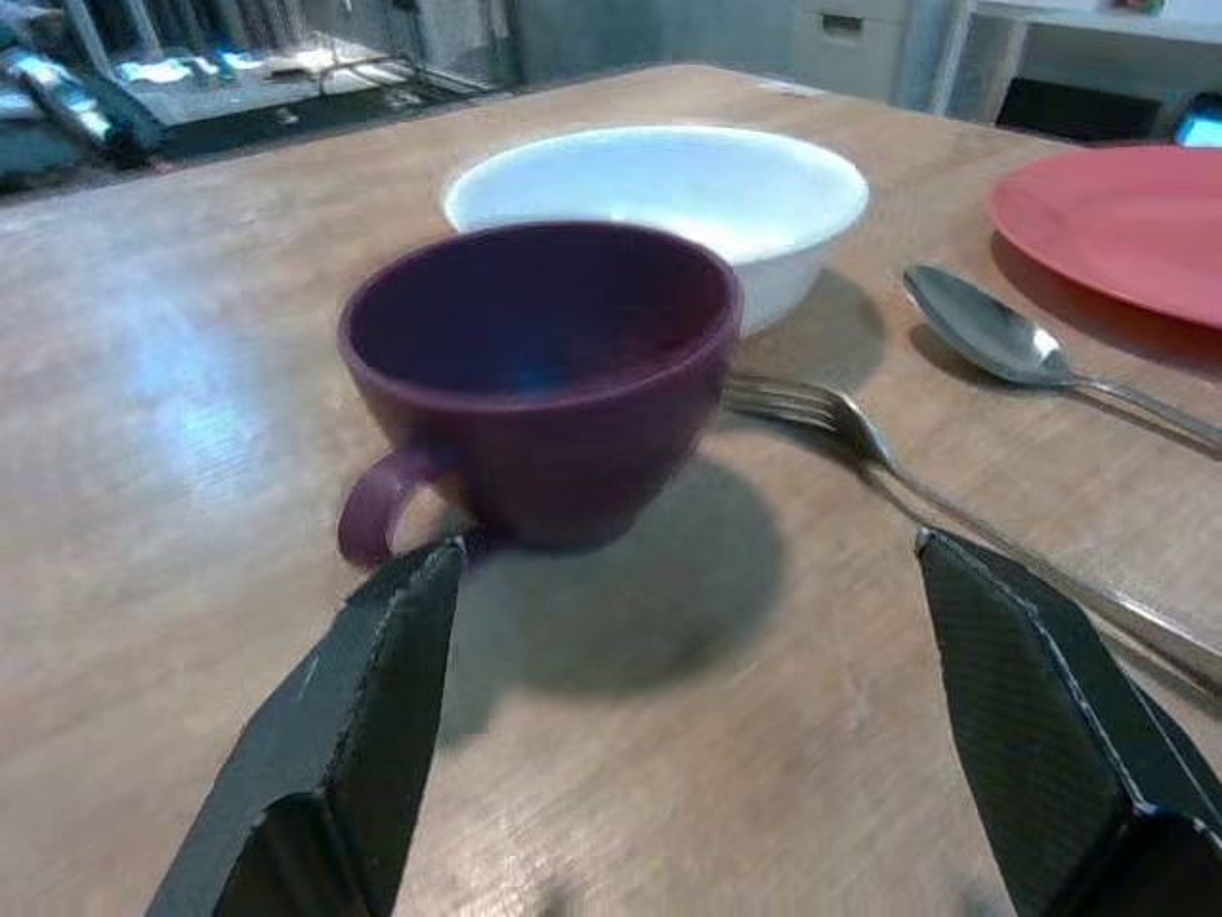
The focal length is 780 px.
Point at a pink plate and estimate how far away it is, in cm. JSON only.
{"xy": [1121, 218], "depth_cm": 36.3}
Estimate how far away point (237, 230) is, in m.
0.40
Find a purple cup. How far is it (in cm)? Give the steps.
Pixel: (579, 430)
Edges: (361, 393), (718, 393)
Span in the image = 718 - 361 = 357 px
Actual span: about 8.0 cm
Distance from the camera = focal length * actual span / span in the image = 780 * 8.0 / 357 = 17.5 cm
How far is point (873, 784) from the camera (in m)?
0.16
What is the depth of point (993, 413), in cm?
25.2
